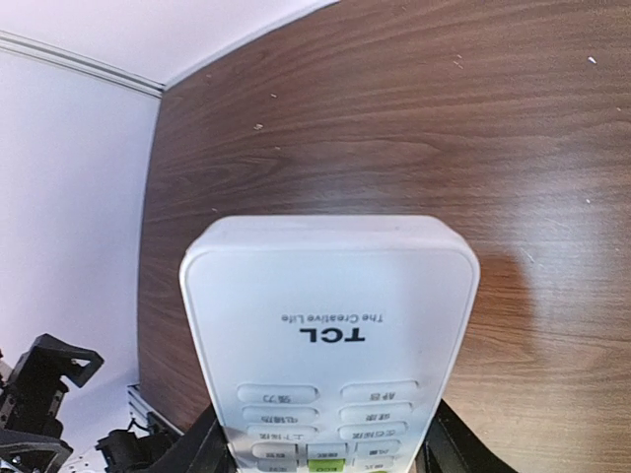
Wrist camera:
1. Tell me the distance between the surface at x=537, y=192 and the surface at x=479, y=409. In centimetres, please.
20.1 cm
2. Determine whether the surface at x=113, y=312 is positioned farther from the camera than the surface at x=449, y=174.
yes
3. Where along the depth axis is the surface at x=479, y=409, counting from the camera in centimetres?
25.2 cm
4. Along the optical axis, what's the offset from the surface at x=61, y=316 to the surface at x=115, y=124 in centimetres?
10.2 cm
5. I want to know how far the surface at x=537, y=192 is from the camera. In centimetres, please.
24.6 cm
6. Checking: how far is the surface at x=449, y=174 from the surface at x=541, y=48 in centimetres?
16.8 cm
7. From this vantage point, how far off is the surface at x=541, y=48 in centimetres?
24.3 cm
